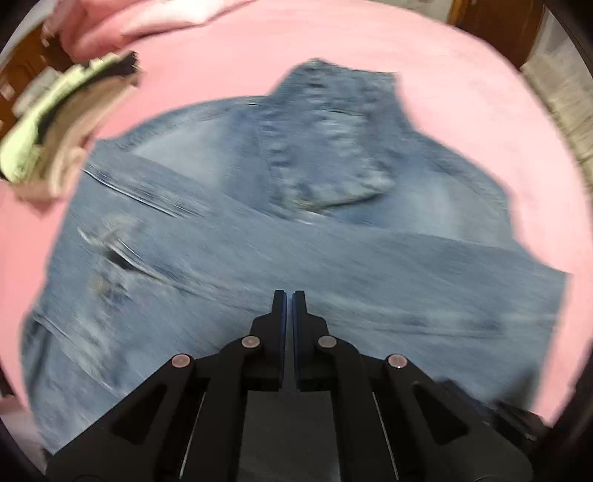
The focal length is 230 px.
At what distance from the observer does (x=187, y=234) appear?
0.152 m

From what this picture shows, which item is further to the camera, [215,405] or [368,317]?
[368,317]

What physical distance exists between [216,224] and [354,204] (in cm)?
10.5

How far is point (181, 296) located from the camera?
0.140 metres

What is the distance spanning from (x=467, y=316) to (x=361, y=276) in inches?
4.26

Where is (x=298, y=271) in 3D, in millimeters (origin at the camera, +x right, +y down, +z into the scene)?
(3, 22, 139)

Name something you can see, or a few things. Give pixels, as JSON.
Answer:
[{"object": "pink bedspread", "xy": [334, 41]}]

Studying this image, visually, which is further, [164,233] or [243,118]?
[243,118]

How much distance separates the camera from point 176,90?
10.74 inches

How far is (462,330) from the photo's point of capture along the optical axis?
0.136 metres

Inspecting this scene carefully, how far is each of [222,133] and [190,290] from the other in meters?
0.153

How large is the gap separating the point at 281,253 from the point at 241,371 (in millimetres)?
89

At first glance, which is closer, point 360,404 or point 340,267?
point 360,404

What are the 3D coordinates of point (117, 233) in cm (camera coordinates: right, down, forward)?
(-15.4, -0.3, 15.6)

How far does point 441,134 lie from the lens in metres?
0.225

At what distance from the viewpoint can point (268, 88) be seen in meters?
0.258

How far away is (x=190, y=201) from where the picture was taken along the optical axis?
171 millimetres

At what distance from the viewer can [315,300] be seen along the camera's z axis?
0.428 feet
